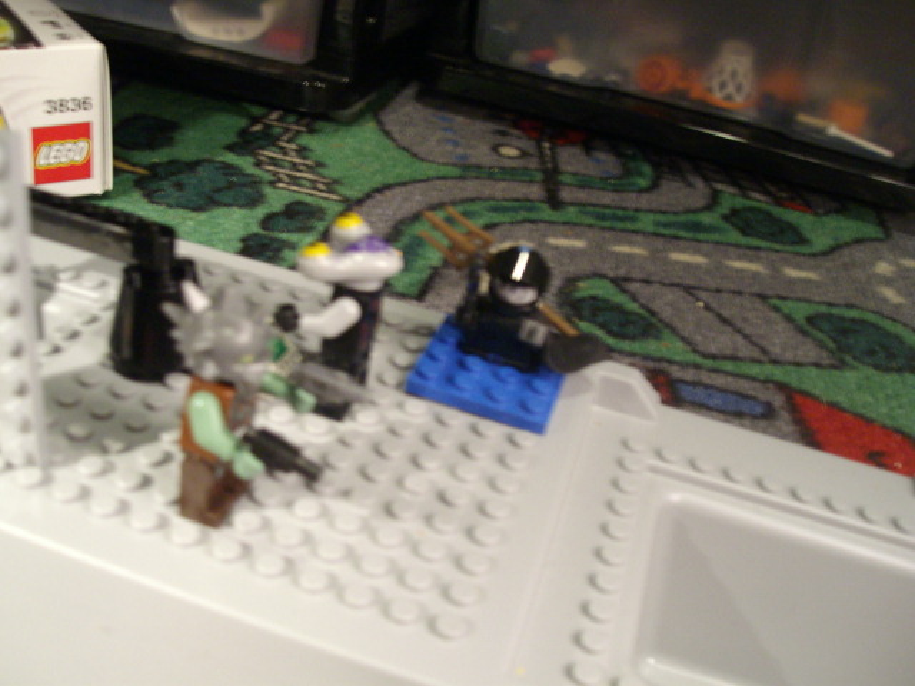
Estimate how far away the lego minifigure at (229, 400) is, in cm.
16.0
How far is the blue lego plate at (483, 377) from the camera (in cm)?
22.0
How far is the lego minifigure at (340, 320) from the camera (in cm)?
19.5
